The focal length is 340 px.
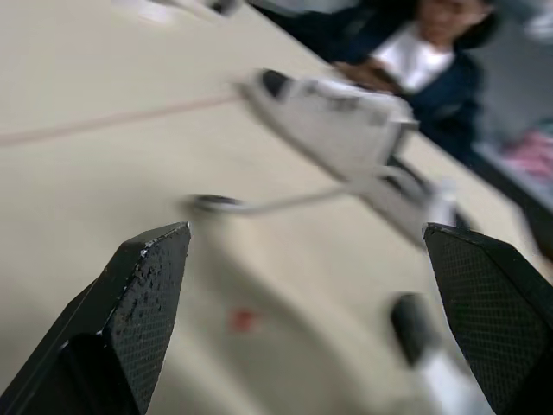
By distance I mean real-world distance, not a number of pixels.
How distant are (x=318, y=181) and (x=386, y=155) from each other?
6.2 centimetres

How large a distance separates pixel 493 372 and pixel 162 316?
0.073m

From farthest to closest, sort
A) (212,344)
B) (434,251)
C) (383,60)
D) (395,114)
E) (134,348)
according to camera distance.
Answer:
(383,60) → (395,114) → (212,344) → (434,251) → (134,348)

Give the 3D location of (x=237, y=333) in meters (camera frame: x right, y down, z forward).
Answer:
(-0.017, 0.055, 0.147)

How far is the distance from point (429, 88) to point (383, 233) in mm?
820

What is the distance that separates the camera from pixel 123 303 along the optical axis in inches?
2.42

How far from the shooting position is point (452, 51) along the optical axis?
974 mm

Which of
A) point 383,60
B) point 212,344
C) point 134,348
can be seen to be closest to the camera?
point 134,348

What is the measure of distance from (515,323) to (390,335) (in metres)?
0.138

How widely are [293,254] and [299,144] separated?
13.9cm

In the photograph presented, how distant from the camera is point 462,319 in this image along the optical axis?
3.22 inches

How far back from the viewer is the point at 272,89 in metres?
0.318

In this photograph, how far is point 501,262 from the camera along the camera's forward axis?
0.230ft

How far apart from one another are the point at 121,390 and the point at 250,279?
0.113m

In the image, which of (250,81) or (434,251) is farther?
(250,81)

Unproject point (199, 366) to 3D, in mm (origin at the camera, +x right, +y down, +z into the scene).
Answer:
(-29, 60, 128)

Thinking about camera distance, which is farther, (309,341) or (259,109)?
(259,109)

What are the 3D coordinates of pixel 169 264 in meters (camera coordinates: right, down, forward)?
(-0.027, 0.015, 0.087)

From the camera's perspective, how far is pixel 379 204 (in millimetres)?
301

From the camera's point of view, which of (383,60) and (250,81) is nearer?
(250,81)

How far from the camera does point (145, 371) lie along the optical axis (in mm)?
69

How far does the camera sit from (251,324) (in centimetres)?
15.4

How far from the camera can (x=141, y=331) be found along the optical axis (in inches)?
2.67
